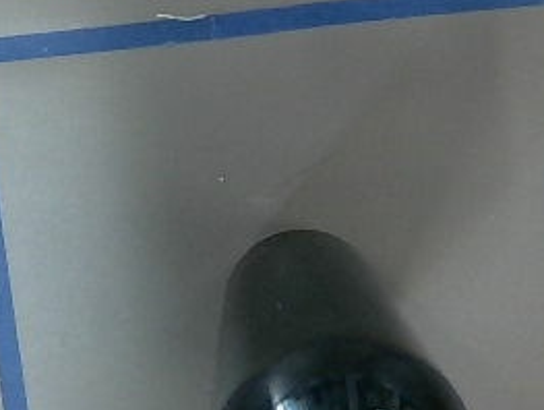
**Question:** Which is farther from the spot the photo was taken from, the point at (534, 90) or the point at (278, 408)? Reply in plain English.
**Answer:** I'd go with the point at (534, 90).

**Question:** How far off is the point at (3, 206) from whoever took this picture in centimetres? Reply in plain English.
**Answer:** 38.9 centimeters, roughly.

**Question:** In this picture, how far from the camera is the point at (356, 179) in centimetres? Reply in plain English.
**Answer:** The depth is 39.6 centimeters.

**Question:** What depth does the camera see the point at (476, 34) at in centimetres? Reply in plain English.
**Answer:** I'd estimate 38.5 centimeters.

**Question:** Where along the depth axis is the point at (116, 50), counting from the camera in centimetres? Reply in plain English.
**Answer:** It's about 37.7 centimeters away.

